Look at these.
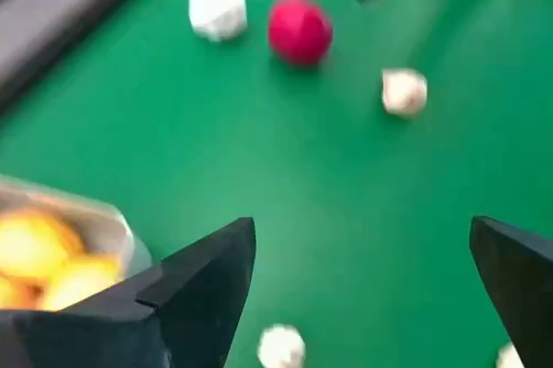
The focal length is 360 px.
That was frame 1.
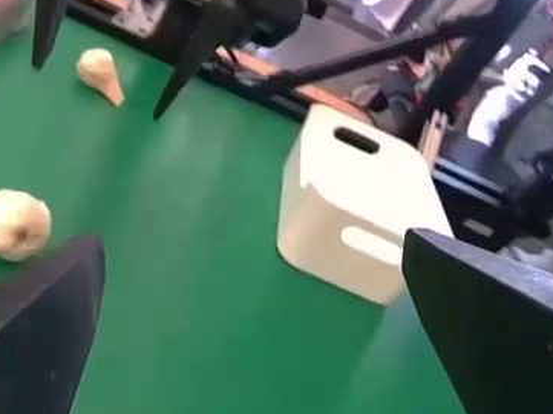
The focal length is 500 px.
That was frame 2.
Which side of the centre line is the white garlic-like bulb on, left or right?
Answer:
left
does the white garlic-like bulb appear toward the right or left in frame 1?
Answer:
right
